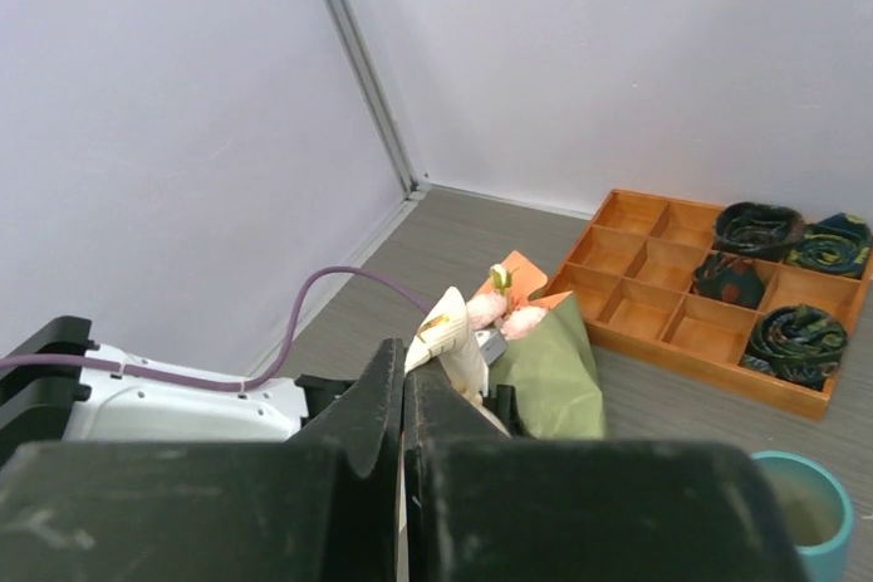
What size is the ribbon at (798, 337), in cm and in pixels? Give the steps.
Actual size ~ 8.3 cm
Endpoints: (785, 380), (809, 306)
Apparent size = sqrt((809 - 785)**2 + (380 - 306)**2) = 78 px
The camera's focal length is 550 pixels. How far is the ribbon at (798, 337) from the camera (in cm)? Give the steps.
Depth = focal length * actual size / apparent size = 550 * 8.3 / 78 = 58.5 cm
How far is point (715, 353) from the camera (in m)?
0.663
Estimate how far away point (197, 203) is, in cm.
83.1
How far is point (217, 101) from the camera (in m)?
0.811
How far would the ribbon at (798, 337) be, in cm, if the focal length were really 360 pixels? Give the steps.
Depth = focal length * actual size / apparent size = 360 * 8.3 / 78 = 38.3 cm
